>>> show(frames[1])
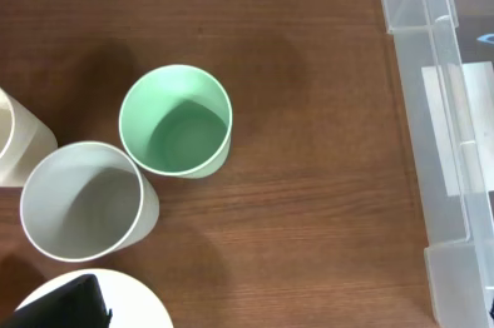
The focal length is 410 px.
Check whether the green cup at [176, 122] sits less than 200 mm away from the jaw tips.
No
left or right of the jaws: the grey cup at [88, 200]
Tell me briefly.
Easy: left.
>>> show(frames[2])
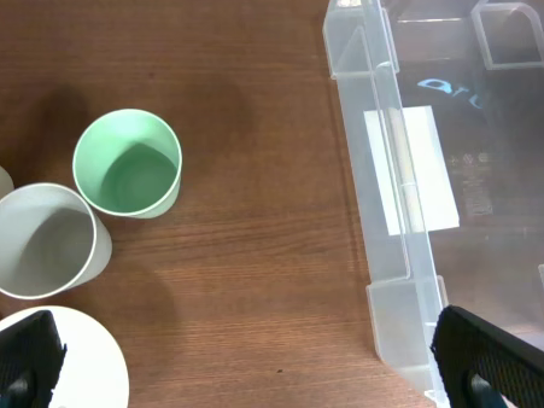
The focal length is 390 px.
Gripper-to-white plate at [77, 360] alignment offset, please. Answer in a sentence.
Slide 140 mm to the left and 187 mm down.
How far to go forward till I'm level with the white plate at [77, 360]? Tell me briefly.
150 mm or so.
